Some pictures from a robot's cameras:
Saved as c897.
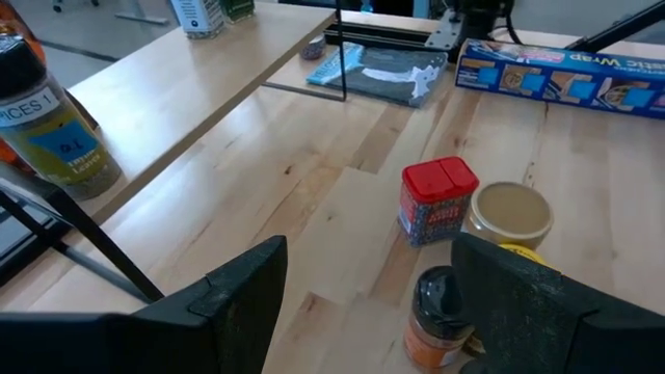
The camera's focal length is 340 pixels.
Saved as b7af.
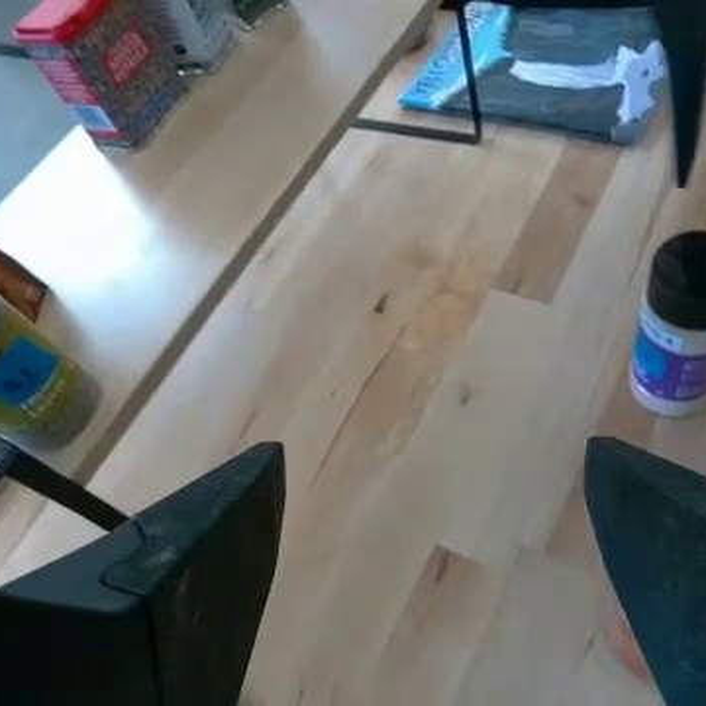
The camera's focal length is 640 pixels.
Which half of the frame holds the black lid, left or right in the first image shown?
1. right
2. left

2

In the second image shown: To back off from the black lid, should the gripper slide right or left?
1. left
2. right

1

